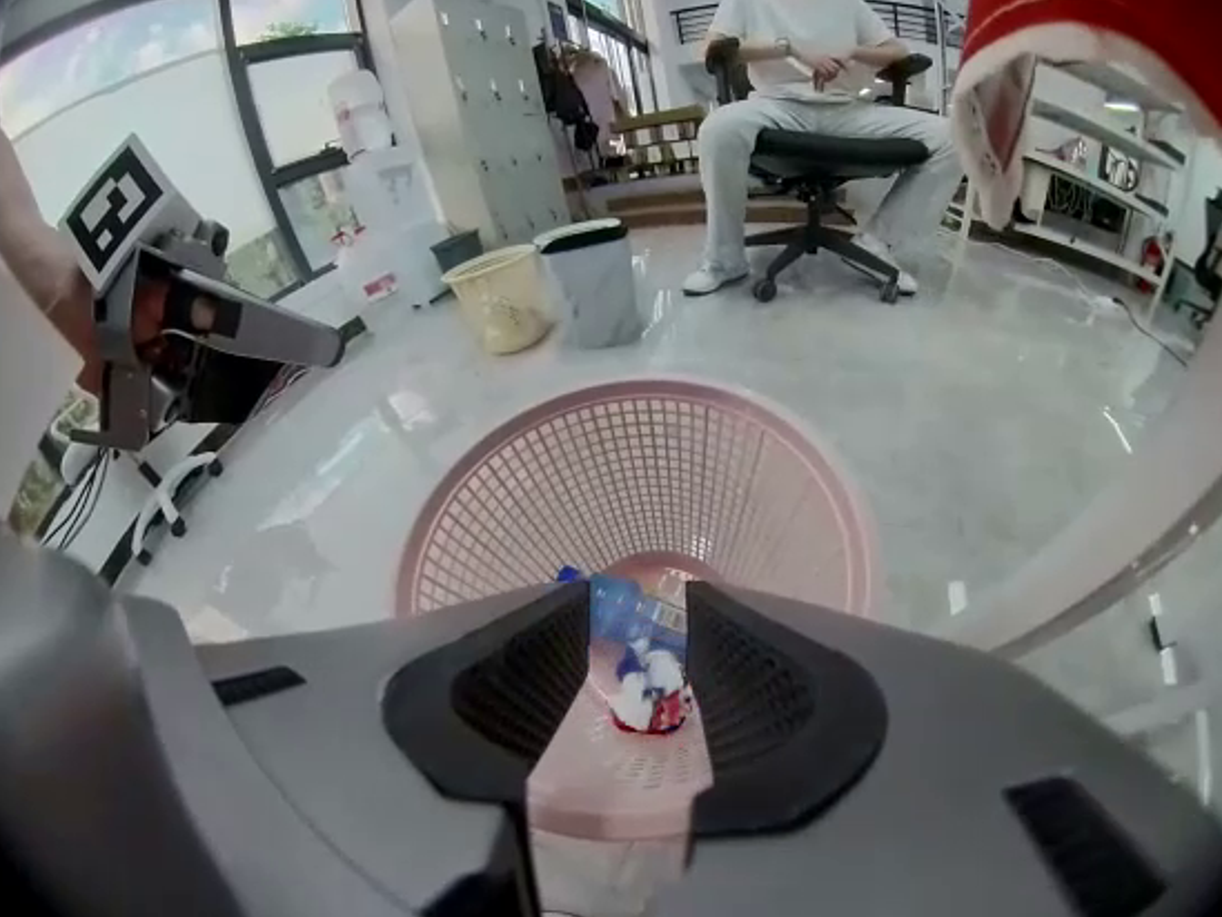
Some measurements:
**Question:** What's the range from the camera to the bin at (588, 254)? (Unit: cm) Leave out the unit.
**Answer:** 67.9

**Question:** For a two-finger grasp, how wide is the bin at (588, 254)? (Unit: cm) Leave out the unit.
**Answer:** 17.6

